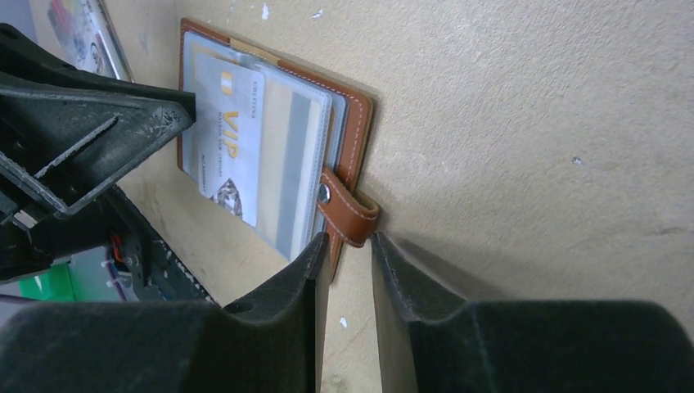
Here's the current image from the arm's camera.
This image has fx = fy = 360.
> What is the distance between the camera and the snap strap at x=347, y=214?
Relative to the camera, the snap strap at x=347, y=214 sits at a depth of 0.153 metres.
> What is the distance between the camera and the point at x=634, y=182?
Relative to the camera, the point at x=634, y=182 sits at a depth of 0.096 metres.
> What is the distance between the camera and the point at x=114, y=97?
Relative to the camera, the point at x=114, y=97 sits at a depth of 0.174 metres.
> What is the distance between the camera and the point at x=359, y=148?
Relative to the camera, the point at x=359, y=148 sits at a depth of 0.148 metres.
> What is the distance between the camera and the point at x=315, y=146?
Relative to the camera, the point at x=315, y=146 sits at a depth of 0.156 metres.
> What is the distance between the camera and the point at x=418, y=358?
Relative to the camera, the point at x=418, y=358 sits at a depth of 0.056 metres.
